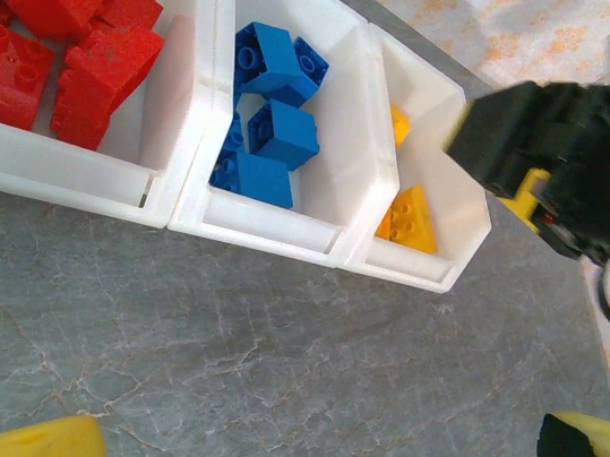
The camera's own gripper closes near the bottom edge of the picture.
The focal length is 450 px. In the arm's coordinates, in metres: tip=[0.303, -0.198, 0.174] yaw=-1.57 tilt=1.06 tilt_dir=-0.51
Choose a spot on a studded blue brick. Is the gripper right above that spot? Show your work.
Studded blue brick: at (281, 130)
Where the gripper would land: (97, 452)
Offset right in the picture ≈ 0.070 m
Offset up in the picture ≈ 0.203 m
Picture right, in the arm's axes = (cos(yaw), sin(yaw)) = (cos(-1.57), sin(-1.57)) = (0.001, -1.000)
Picture up, in the arm's axes = (-sin(yaw), cos(yaw)) = (1.000, 0.001)
Move = offset right * picture right + offset up * picture up = 0.070 * (0.001, -1.000) + 0.203 * (1.000, 0.001) = (0.203, -0.070) m
New position = tip + move = (0.303, -0.198) + (0.203, -0.070) = (0.506, -0.268) m
Distance to move = sqrt(0.203^2 + (-0.070)^2) = 0.215 m
Lined up (within 0.02 m)? 0.215 >= 0.02, so no
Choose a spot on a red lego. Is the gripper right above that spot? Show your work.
Red lego: at (5, 70)
Where the gripper would land: (97, 452)
Offset right in the picture ≈ -0.080 m
Offset up in the picture ≈ 0.170 m
Picture right, in the arm's axes = (cos(yaw), sin(yaw)) = (cos(-1.57), sin(-1.57)) = (0.001, -1.000)
Picture up, in the arm's axes = (-sin(yaw), cos(yaw)) = (1.000, 0.001)
Move = offset right * picture right + offset up * picture up = -0.080 * (0.001, -1.000) + 0.170 * (1.000, 0.001) = (0.170, 0.080) m
New position = tip + move = (0.303, -0.198) + (0.170, 0.080) = (0.473, -0.118) m
Distance to move = sqrt(0.170^2 + 0.080^2) = 0.188 m
Lined up (within 0.02 m)? 0.188 >= 0.02, so no
